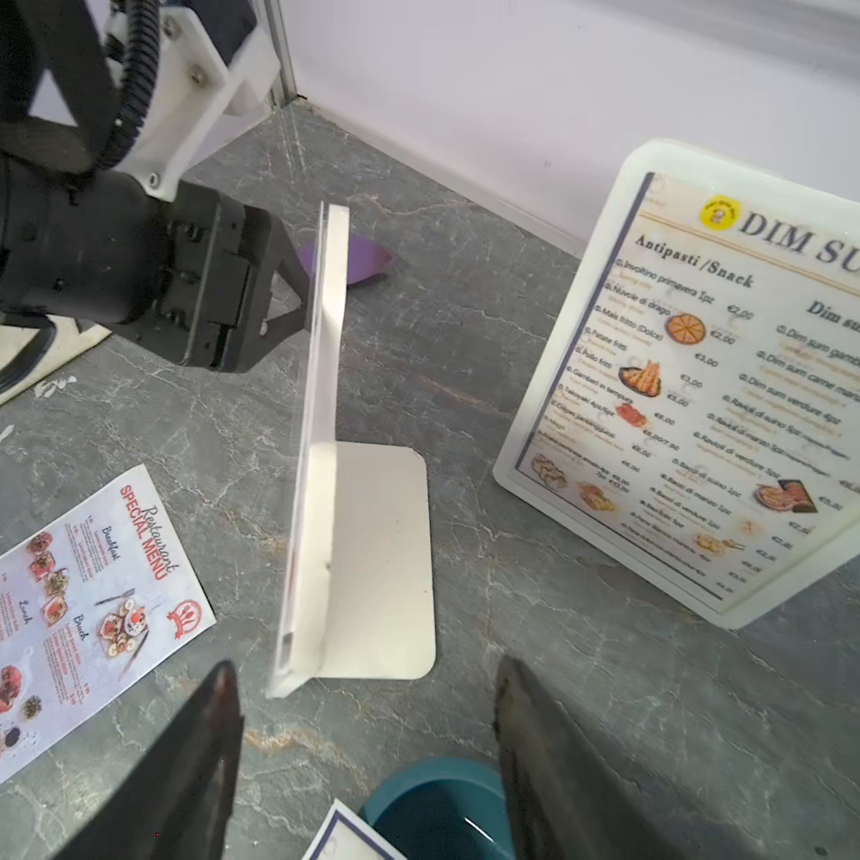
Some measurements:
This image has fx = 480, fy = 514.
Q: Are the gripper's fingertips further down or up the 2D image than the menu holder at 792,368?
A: In the 2D image, the gripper's fingertips appear further down.
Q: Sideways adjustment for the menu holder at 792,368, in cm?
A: That's 18.1 cm to the right.
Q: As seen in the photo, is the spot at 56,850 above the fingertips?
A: No.
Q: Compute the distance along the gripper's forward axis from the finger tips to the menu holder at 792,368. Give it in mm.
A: Approximately 131 mm.
